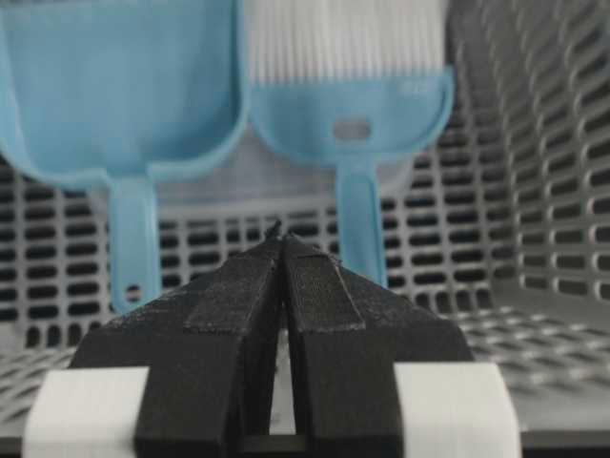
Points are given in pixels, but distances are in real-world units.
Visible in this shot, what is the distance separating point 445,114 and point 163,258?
213 mm

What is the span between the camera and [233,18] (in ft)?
1.259

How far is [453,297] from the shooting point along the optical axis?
0.427m

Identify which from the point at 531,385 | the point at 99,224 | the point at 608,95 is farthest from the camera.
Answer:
the point at 99,224

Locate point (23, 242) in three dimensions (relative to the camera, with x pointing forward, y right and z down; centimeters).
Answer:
(42.3, -18.9, 1.2)

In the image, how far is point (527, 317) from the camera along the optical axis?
0.383 m

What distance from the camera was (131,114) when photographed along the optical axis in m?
0.374

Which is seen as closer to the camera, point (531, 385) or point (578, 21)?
point (531, 385)

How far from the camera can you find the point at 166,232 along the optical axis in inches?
16.78

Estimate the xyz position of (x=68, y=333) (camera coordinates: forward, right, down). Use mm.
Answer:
(413, -154, 74)

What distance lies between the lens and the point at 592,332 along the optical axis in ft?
1.058

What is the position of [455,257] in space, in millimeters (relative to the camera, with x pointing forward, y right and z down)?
(439, 117, 23)

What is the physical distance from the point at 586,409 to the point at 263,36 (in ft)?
0.944

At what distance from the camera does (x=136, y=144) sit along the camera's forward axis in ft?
1.206

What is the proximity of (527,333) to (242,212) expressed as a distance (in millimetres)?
178

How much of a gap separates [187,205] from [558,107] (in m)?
0.237

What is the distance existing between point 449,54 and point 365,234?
17.9 cm

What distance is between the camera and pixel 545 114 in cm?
38.8

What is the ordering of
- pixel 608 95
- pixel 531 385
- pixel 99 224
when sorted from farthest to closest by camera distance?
pixel 99 224
pixel 608 95
pixel 531 385

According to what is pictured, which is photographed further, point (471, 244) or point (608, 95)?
point (471, 244)

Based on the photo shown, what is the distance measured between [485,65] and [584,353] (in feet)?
0.778

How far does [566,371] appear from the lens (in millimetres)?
268
